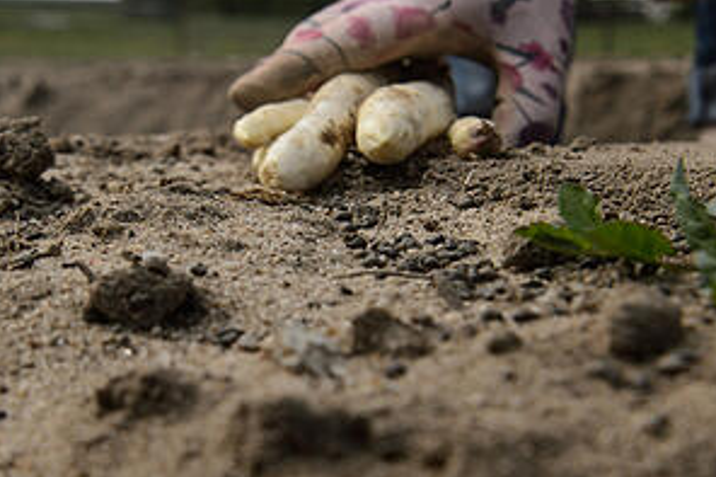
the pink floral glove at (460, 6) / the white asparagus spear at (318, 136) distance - 11.6 cm
